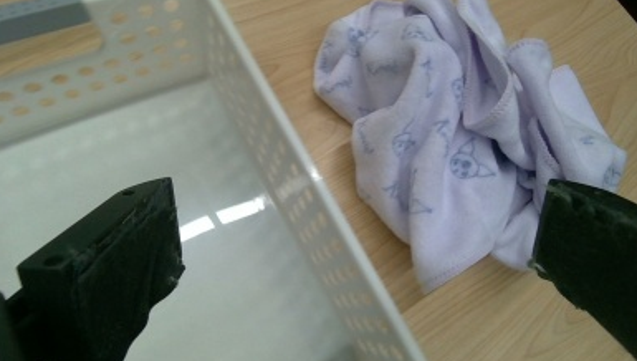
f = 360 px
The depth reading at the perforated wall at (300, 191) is 197mm.
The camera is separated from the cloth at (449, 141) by 219mm.
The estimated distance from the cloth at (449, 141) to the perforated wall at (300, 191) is 97mm.
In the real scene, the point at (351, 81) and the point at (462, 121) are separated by 85mm, point to point.
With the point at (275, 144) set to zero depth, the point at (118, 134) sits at 44mm.
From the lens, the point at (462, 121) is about 235mm away.
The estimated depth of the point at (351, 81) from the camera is 269mm.
